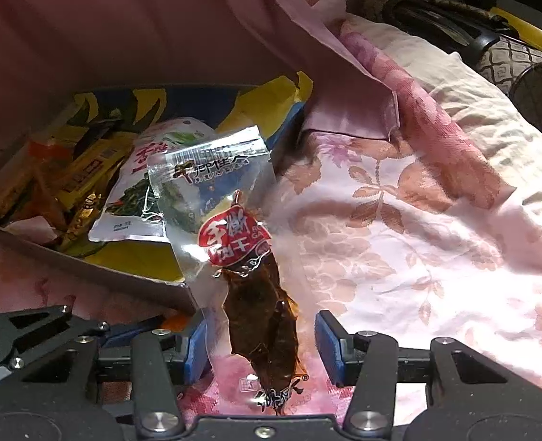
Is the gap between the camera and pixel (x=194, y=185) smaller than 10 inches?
yes
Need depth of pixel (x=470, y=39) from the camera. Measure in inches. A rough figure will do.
14 inches
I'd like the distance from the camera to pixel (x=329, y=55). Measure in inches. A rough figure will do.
13 inches
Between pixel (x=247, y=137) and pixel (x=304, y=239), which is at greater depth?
pixel (x=304, y=239)
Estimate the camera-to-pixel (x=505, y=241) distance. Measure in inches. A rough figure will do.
9 inches
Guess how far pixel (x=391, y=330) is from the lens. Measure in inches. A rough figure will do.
8 inches
